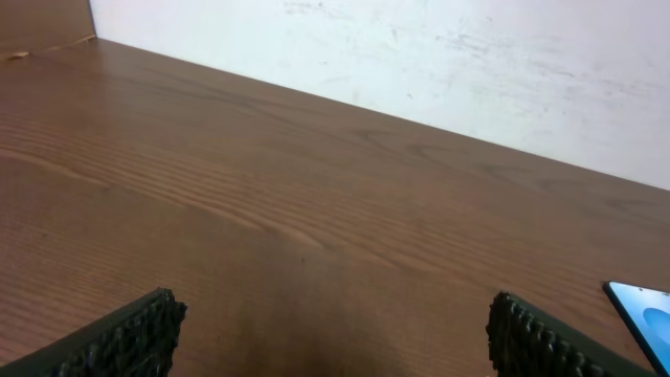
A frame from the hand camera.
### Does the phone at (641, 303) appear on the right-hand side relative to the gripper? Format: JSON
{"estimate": true}

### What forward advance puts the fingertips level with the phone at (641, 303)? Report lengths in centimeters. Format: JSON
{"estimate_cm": 18.2}

